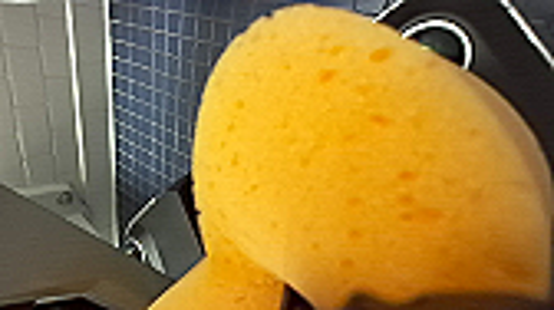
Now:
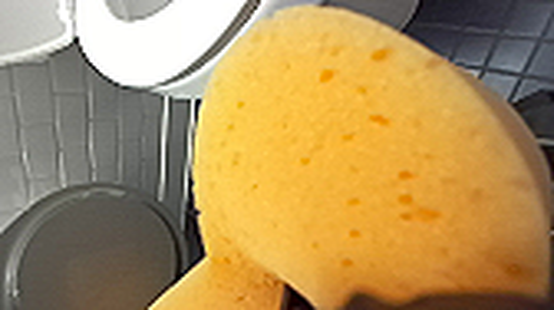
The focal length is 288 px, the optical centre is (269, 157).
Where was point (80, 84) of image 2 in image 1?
out of view
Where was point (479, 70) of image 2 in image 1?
out of view
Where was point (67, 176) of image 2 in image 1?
out of view
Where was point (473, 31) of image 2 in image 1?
out of view
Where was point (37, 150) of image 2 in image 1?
out of view
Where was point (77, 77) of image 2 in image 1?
out of view
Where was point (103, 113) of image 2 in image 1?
out of view
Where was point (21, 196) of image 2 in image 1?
out of view
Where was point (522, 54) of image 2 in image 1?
out of view
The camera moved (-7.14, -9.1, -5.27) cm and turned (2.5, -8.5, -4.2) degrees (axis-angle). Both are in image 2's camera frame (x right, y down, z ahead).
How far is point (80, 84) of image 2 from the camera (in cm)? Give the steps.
Same point in image 1: out of view, so can't triangulate
Depth ≈ 76.4 cm
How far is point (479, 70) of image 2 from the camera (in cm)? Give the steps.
Same point in image 1: out of view, so can't triangulate
Depth ≈ 47.1 cm
